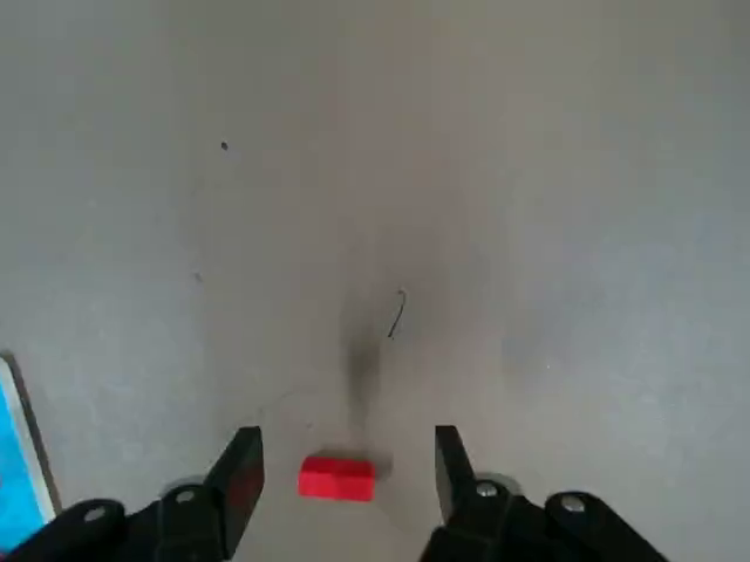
* **the red block at (332, 479) real-world length (cm):** 3.2
